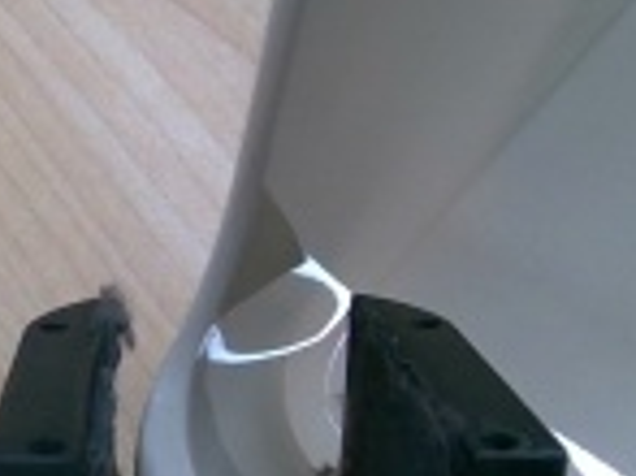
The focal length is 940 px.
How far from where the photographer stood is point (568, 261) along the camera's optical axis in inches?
6.85

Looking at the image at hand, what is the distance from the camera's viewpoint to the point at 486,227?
0.175 metres

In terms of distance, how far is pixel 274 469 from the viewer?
12.6 centimetres

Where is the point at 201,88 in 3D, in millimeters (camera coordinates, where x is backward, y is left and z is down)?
(-176, 22, -28)

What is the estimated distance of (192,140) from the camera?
0.169 m

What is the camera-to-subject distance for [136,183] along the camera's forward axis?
0.532 ft

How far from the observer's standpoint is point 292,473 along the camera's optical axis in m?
0.127

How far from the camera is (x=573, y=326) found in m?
0.166

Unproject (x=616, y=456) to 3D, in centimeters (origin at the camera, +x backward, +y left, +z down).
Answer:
(-14.9, -4.4, 3.3)

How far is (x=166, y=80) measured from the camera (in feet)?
0.574

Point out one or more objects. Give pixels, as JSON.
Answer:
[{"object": "drawer wall", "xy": [365, 67]}]
